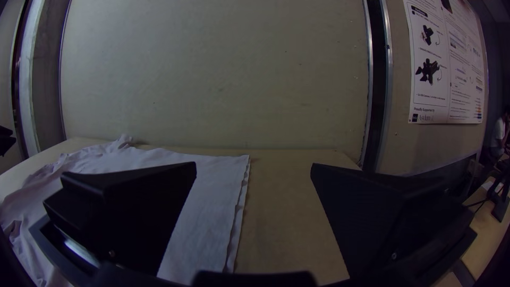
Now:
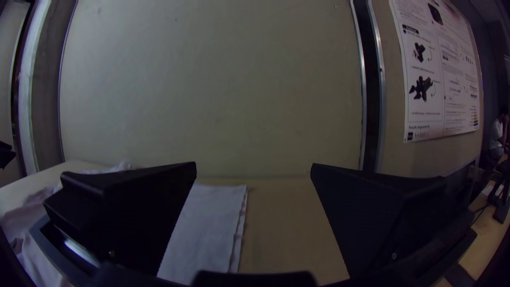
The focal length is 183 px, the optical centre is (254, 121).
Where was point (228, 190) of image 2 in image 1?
[230, 161]
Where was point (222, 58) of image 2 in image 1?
[226, 27]
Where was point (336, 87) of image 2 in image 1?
[342, 60]
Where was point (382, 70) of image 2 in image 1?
[389, 47]
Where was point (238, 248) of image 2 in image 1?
[240, 220]
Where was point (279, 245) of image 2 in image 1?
[282, 218]
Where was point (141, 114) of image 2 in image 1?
[143, 86]
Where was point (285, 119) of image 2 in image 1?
[290, 89]
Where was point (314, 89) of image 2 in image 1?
[320, 60]
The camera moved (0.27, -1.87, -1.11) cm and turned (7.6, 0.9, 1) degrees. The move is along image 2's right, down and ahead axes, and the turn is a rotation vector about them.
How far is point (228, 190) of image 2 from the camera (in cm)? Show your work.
In image 1: (230, 161)
Lens distortion: small
With the camera's turn undone = (230, 161) rotated by (-7.6, -0.9, -1) degrees = (227, 188)
Disparity in y = 188 − 190 = -2 px, too small to triangulate
Depth ≈ 46.9 cm
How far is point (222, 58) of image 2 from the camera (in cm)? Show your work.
In image 1: (226, 27)
Lens distortion: too large to triangulate
Depth ≈ 55.7 cm
